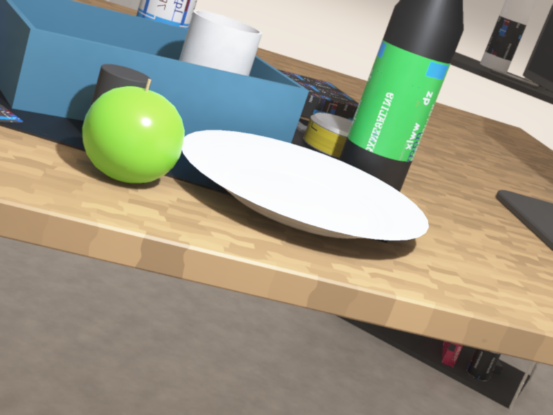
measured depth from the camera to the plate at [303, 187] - 0.838 m.
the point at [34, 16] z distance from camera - 0.951 m.
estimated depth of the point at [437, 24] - 0.864 m.
